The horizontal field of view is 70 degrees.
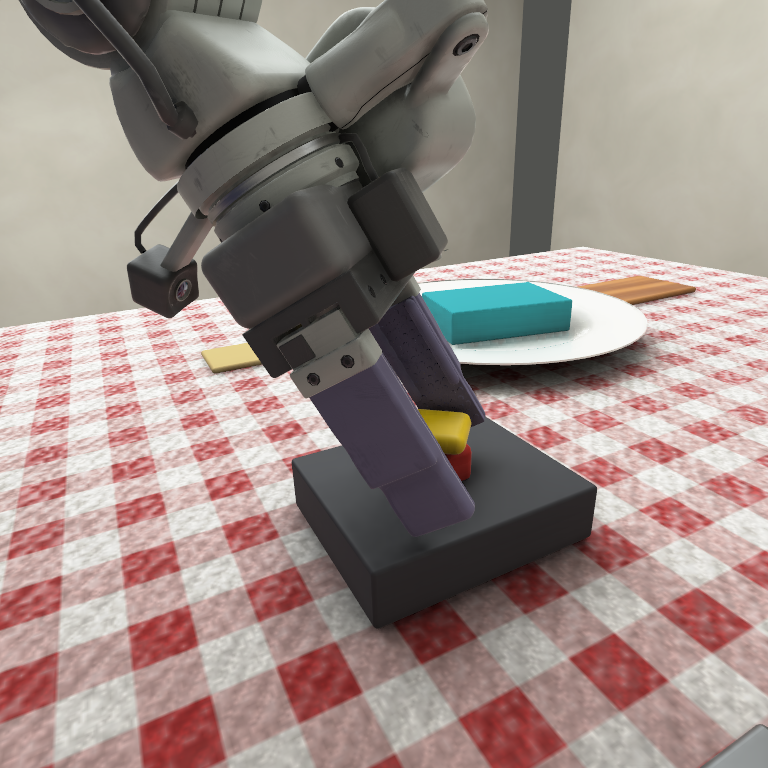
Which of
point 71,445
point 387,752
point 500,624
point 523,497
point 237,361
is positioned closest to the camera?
point 387,752

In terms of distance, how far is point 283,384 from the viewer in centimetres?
46.9

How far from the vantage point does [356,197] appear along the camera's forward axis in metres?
0.20

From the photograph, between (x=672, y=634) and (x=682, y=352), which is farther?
(x=682, y=352)

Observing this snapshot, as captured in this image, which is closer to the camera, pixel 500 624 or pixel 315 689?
pixel 315 689

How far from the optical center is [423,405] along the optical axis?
284 mm

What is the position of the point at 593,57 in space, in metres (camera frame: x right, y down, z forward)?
(0.933, -1.454, 2.433)

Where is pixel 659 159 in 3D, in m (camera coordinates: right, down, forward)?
(1.138, -0.927, 2.256)

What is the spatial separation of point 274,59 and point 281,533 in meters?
0.21

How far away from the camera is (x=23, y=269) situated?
2241 millimetres

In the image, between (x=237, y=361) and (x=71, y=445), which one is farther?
(x=237, y=361)

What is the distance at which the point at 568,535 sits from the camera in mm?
261

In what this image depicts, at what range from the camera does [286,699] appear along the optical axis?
0.20 metres

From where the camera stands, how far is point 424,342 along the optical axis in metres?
0.27

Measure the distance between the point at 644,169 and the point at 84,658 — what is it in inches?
104.15

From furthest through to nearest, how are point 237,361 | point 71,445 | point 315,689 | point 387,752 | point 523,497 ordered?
point 237,361 → point 71,445 → point 523,497 → point 315,689 → point 387,752

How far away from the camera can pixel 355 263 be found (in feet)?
0.62

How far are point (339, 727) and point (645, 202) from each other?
102.70 inches

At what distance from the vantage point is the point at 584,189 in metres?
2.63

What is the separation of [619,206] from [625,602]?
102.25 inches

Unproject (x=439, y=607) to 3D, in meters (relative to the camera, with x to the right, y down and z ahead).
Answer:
(0.024, 0.096, 0.235)

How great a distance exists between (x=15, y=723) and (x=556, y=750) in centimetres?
18.7

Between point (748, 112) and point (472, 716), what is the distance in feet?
7.85
